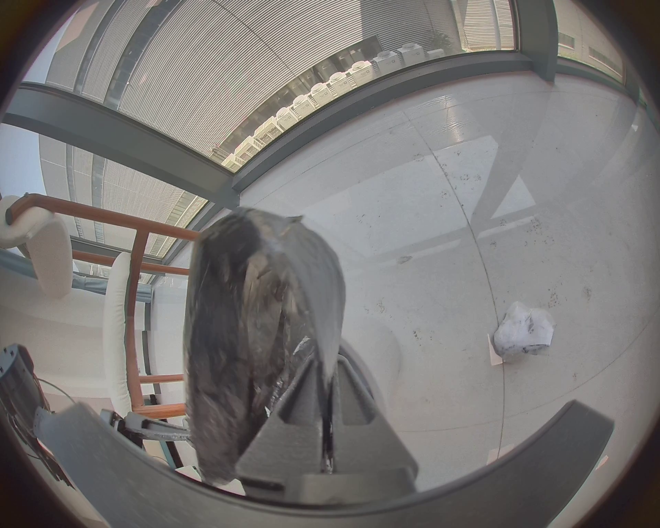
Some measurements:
- Is point x=430, y=348 further away from the camera than point x=349, y=196?
A: Yes
B: No
- B: No
- So how far is point x=362, y=248 from point x=388, y=369?
A: 29.0cm
B: 54.2cm
- A: 29.0cm
- What's the distance between point x=349, y=196 and point x=430, y=348?
A: 21.1cm
B: 10.5cm
C: 42.7cm
- C: 42.7cm
- How far is point x=291, y=140 located from point x=218, y=150?
A: 22.7cm
B: 35.1cm
- B: 35.1cm
- Estimate the camera's range to point x=423, y=230.
A: 51.9cm
B: 103.7cm
C: 73.3cm
D: 36.7cm
- D: 36.7cm
- Point x=388, y=369 closer than point x=218, y=150?
A: Yes
B: No
- A: Yes
